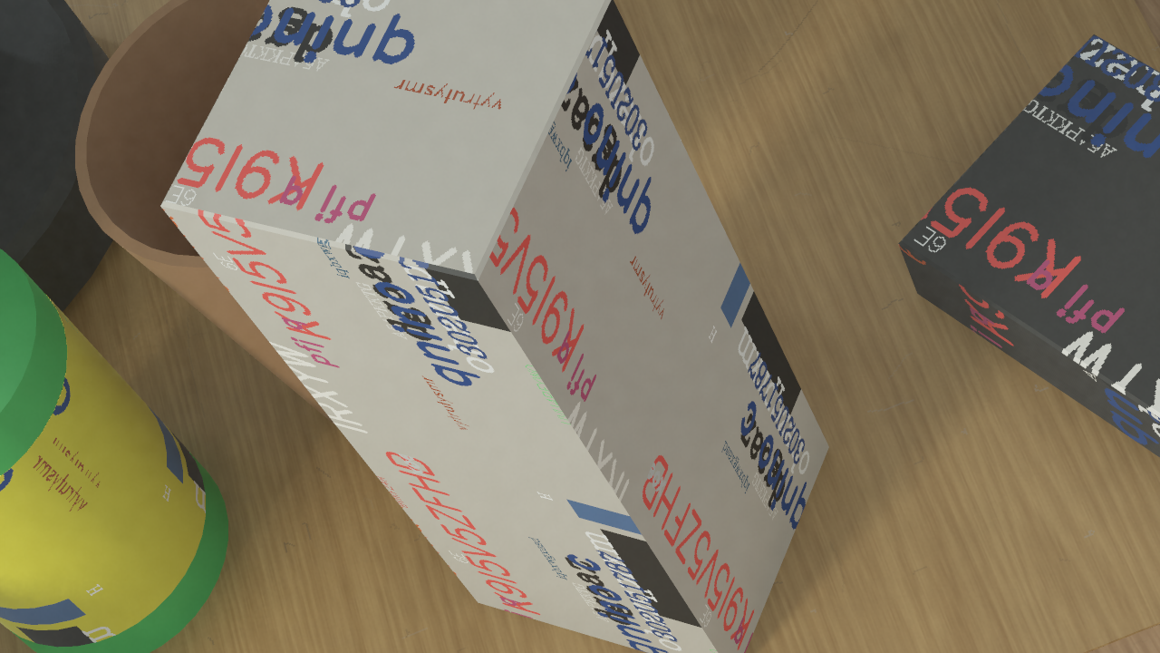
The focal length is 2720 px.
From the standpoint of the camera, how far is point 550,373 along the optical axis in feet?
1.750

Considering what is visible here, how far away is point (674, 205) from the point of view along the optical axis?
22.37 inches

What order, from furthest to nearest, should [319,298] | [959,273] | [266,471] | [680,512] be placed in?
[266,471] → [959,273] → [680,512] → [319,298]

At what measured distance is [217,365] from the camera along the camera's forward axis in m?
0.751

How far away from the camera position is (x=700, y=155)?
737 millimetres

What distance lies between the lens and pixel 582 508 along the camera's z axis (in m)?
0.590

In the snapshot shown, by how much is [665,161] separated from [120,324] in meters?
0.258

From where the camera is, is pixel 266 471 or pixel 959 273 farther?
pixel 266 471

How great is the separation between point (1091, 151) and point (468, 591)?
0.627 feet

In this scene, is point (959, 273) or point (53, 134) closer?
point (959, 273)

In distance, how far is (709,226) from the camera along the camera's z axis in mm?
586

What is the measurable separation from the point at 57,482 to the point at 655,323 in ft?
0.535

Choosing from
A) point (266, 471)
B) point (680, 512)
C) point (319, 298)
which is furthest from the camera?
point (266, 471)

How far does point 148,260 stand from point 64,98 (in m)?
0.153

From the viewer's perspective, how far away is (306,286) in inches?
21.15

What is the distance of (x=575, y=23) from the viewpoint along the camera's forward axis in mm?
521

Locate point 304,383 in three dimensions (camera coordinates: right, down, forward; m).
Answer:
(-0.060, 0.012, 0.590)

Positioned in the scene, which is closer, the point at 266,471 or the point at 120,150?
the point at 120,150

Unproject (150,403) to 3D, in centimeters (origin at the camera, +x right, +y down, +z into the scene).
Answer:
(-11.9, 2.1, 75.1)

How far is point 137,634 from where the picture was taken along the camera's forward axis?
702 millimetres

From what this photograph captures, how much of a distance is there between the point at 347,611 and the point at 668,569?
0.124 meters

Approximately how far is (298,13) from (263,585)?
0.700 ft

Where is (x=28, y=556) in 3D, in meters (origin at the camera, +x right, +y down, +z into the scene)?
(-0.134, 0.056, 0.659)
